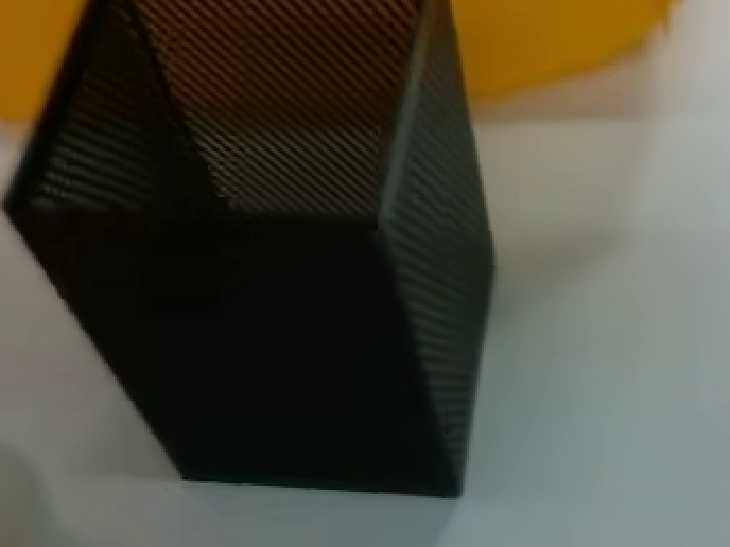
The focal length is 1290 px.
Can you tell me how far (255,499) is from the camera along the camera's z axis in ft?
1.043

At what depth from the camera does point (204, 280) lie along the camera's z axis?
9.58 inches

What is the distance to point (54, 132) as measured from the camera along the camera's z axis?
0.840 ft

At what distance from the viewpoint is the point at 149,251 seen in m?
0.238

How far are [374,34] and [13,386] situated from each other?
0.480ft

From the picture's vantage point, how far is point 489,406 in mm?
321

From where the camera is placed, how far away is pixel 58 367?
35.4 cm

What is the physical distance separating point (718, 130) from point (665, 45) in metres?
0.036

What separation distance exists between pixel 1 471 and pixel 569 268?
15.3 cm

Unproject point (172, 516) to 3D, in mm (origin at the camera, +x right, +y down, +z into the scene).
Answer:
(-48, 61, 319)

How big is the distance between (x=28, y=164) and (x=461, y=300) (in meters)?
0.102

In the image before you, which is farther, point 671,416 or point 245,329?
point 671,416

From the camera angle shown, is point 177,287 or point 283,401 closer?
point 177,287

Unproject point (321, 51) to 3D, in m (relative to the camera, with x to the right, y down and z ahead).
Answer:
(-0.010, -0.049, 0.289)

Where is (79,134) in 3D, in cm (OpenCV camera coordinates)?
(-5.8, -2.8, 26.5)

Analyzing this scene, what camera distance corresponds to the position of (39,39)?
0.370m

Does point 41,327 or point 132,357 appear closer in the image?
point 132,357

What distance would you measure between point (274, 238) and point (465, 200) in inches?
2.96

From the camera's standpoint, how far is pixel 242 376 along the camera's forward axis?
27.2 centimetres

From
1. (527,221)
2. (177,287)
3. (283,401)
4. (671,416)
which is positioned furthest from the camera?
(527,221)

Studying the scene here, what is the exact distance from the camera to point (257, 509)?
0.316 meters

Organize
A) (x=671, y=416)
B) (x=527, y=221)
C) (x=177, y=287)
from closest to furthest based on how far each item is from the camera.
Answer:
(x=177, y=287) < (x=671, y=416) < (x=527, y=221)

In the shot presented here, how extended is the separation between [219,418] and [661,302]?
118 mm
